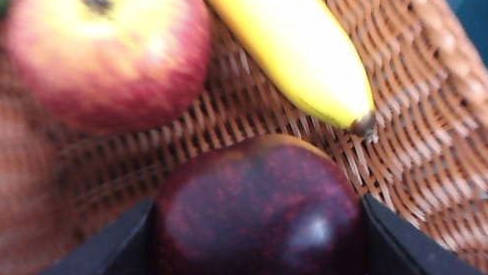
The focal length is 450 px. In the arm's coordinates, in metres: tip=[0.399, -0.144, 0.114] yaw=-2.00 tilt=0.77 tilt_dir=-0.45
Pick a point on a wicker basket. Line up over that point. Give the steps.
Wicker basket: pixel (430, 112)
Where the gripper would land: (262, 210)
Error right in the picture ≈ 0.066 m
Error up in the picture ≈ 0.042 m
Picture right, in the arm's axes = (cos(yaw), sin(yaw)) = (cos(-2.00), sin(-2.00)) = (-0.416, -0.909)
Picture up, in the arm's axes = (-sin(yaw), cos(yaw)) = (0.909, -0.416)
Move = error right · picture right + error up · picture up = 0.066 · (-0.416, -0.909) + 0.042 · (0.909, -0.416) = (0.011, -0.077) m
Goal = tip + move = (0.399, -0.144) + (0.011, -0.077) = (0.410, -0.221) m
Length of the move = √(0.011² + (-0.077)²) = 0.078 m
Lined up before the move (within 0.02 m)? 0.078 ≥ 0.02, so no
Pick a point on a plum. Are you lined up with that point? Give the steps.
Plum: pixel (260, 235)
Where the gripper would land: (262, 210)
Error right in the picture ≈ 0.000 m
Error up in the picture ≈ -0.009 m
Picture right, in the arm's axes = (cos(yaw), sin(yaw)) = (cos(-2.00), sin(-2.00)) = (-0.416, -0.909)
Picture up, in the arm's axes = (-sin(yaw), cos(yaw)) = (0.909, -0.416)
Move = error right · picture right + error up · picture up = 0.000 · (-0.416, -0.909) + (-0.009) · (0.909, -0.416) = (-0.008, 0.004) m
Goal = tip + move = (0.399, -0.144) + (-0.008, 0.004) = (0.391, -0.140) m
Length of the move = √((-0.008)² + 0.004²) = 0.009 m
Lined up (within 0.02 m)? 0.009 < 0.02, so yes
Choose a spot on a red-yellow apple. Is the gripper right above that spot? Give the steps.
Red-yellow apple: pixel (107, 31)
Where the gripper would land: (262, 210)
Error right in the picture ≈ -0.048 m
Error up in the picture ≈ 0.056 m
Picture right, in the arm's axes = (cos(yaw), sin(yaw)) = (cos(-2.00), sin(-2.00)) = (-0.416, -0.909)
Picture up, in the arm's axes = (-sin(yaw), cos(yaw)) = (0.909, -0.416)
Move = error right · picture right + error up · picture up = -0.048 · (-0.416, -0.909) + 0.056 · (0.909, -0.416) = (0.071, 0.020) m
Goal = tip + move = (0.399, -0.144) + (0.071, 0.020) = (0.470, -0.124) m
Length of the move = √(0.071² + 0.020²) = 0.074 m
Lined up (within 0.02 m)? 0.074 ≥ 0.02, so no
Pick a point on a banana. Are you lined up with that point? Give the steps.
Banana: pixel (251, 1)
Where the gripper would land: (262, 210)
Error right in the picture ≈ -0.003 m
Error up in the picture ≈ 0.088 m
Picture right, in the arm's axes = (cos(yaw), sin(yaw)) = (cos(-2.00), sin(-2.00)) = (-0.416, -0.909)
Picture up, in the arm's axes = (-sin(yaw), cos(yaw)) = (0.909, -0.416)
Move = error right · picture right + error up · picture up = -0.003 · (-0.416, -0.909) + 0.088 · (0.909, -0.416) = (0.081, -0.034) m
Goal = tip + move = (0.399, -0.144) + (0.081, -0.034) = (0.480, -0.178) m
Length of the move = √(0.081² + (-0.034)²) = 0.088 m
Lined up (within 0.02 m)? 0.088 ≥ 0.02, so no
